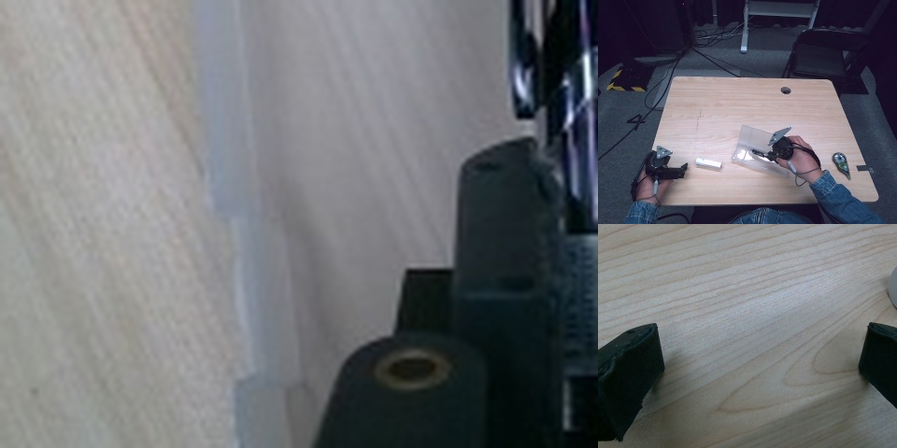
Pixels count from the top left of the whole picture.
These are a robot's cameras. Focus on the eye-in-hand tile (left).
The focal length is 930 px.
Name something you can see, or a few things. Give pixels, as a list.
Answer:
- clear plastic case [228, 23]

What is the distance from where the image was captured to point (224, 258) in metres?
0.14

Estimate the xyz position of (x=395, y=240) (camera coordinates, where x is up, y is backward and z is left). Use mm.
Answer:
(-2, -138, -14)

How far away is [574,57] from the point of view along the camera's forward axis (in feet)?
0.30

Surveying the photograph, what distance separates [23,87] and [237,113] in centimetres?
3.3

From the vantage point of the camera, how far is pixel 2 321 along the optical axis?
14.8 cm

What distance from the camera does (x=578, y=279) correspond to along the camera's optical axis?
0.294 ft

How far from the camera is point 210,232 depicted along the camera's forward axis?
14.3 centimetres

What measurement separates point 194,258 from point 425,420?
0.08m

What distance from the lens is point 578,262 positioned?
9.0cm

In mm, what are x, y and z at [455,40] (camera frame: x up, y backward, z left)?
(28, -140, -24)

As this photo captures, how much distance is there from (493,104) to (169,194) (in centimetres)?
5.0

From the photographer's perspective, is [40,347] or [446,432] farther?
[40,347]

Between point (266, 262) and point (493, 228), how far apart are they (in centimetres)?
6.2

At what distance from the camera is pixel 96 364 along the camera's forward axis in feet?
0.47

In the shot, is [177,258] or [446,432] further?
[177,258]

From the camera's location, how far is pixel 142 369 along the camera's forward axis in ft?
0.47
